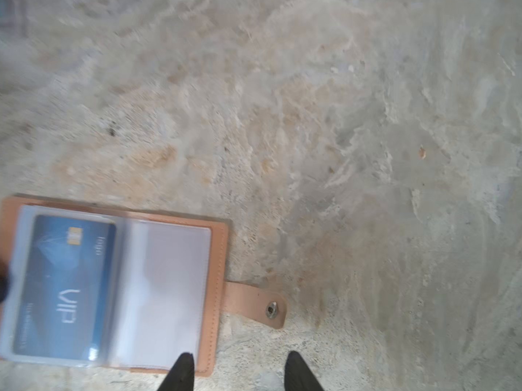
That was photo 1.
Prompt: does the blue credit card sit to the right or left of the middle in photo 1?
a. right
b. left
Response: b

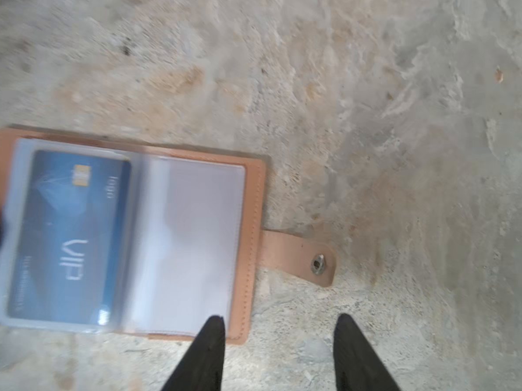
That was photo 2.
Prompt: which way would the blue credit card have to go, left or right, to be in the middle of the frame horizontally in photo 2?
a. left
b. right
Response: b

